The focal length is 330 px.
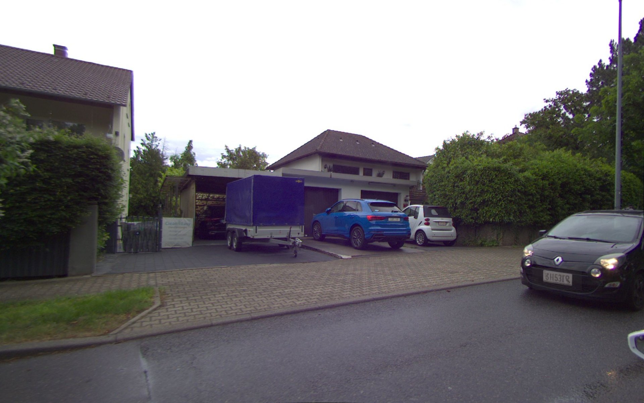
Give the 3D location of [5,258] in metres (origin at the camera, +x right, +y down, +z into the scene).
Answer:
(-5.62, 0.92, 5.83)

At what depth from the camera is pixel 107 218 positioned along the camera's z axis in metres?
7.20

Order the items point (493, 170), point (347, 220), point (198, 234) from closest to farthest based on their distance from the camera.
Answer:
point (347, 220) < point (493, 170) < point (198, 234)

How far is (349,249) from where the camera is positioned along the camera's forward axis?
379 inches

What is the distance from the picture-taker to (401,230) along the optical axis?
10.4 meters

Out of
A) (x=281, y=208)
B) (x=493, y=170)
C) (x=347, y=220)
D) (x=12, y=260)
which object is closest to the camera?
(x=12, y=260)

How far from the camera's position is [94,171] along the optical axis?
20.7 feet

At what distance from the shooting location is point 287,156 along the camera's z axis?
29.9 m

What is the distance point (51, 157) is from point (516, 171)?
1356 centimetres

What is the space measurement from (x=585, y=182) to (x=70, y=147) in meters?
18.4

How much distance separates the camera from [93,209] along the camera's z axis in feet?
20.9

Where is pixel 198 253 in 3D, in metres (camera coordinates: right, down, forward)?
(-3.43, 1.28, 8.95)

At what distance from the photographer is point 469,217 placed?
13.1 m

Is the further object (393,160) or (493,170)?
(393,160)

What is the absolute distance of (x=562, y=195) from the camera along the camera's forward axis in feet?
45.9

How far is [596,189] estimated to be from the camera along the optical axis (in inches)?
602

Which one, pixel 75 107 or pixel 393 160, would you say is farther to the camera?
pixel 393 160

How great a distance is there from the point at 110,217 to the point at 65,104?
454 inches

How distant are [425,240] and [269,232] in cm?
613

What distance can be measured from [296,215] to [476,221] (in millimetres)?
7726

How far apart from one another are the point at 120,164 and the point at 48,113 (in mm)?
11910

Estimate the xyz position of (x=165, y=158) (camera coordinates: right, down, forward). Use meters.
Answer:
(-19.97, -5.55, 41.50)

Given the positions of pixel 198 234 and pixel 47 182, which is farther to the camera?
pixel 198 234
